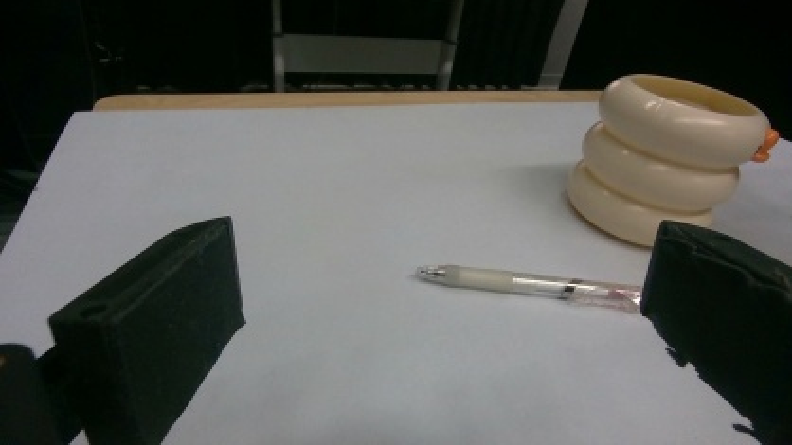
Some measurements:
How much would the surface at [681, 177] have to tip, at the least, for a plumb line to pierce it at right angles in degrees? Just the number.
69

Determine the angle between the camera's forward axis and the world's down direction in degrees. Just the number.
54

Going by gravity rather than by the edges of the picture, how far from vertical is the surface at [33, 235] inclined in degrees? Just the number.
90

